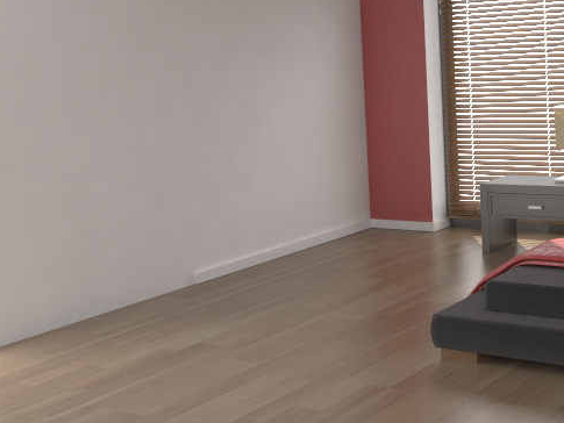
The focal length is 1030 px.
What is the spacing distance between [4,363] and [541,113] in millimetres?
3864

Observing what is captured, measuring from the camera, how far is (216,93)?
5.94 meters

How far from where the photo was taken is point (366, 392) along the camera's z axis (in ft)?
12.8

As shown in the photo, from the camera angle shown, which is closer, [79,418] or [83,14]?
[79,418]

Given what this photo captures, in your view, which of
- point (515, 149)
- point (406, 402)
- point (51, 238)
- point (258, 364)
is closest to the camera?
point (406, 402)

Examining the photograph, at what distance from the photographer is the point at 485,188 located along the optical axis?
20.3ft

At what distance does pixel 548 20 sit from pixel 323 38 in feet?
4.76

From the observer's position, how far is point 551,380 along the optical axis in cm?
390

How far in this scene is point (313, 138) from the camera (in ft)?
22.1

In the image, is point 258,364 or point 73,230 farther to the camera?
point 73,230

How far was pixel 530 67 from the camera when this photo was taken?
664cm

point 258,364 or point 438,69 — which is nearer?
point 258,364

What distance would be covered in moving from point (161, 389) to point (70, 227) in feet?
4.40

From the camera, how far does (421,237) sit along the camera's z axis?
22.5 ft

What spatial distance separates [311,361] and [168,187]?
172cm

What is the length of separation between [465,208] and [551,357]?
10.6 ft

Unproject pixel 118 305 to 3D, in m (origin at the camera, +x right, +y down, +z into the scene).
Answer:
(-0.85, 0.48, 5.39)

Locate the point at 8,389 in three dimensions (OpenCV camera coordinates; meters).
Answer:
(-1.09, 0.71, 4.16)

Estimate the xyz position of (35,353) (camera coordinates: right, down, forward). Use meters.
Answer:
(-1.10, 0.63, 4.65)

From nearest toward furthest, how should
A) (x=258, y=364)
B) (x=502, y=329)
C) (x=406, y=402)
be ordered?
(x=406, y=402), (x=502, y=329), (x=258, y=364)

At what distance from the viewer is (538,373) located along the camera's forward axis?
3.99m

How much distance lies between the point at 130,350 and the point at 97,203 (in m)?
0.94

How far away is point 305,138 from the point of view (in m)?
6.67
